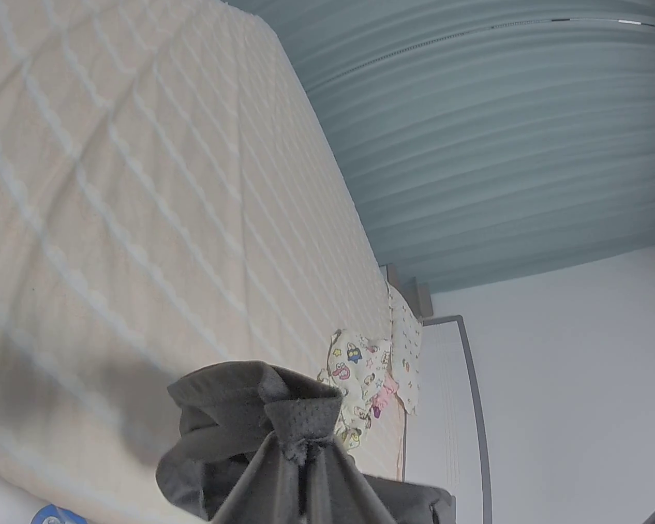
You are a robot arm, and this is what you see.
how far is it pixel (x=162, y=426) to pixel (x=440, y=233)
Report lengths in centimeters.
191.0 centimeters
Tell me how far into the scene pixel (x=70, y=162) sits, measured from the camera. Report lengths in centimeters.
20.0 centimeters
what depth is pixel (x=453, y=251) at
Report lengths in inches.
74.8 inches
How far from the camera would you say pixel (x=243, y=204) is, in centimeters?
48.5 centimeters
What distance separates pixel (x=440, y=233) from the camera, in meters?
1.827 meters
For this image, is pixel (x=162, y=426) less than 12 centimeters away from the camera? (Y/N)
N
